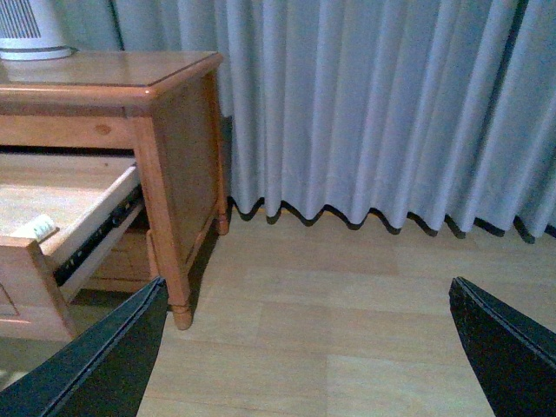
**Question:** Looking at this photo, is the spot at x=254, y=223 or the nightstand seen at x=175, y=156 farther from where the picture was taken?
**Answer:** the spot at x=254, y=223

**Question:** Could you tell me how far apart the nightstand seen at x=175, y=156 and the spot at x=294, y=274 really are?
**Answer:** approx. 46.0 centimeters

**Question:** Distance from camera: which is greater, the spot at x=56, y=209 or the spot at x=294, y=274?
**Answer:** the spot at x=294, y=274

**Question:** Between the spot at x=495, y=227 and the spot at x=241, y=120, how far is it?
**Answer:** approx. 85.9 centimeters

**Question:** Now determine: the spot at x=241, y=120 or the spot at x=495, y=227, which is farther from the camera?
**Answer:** the spot at x=495, y=227

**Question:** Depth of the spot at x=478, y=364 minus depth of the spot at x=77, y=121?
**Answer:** approx. -42.0 centimeters

